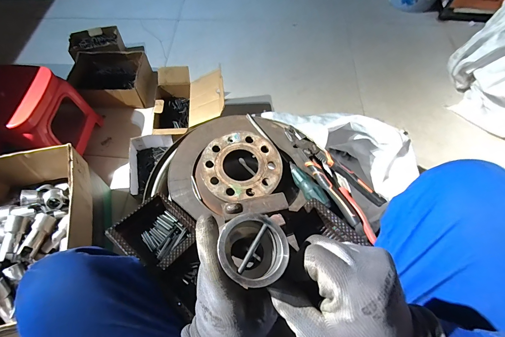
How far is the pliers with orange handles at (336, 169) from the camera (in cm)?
51.6
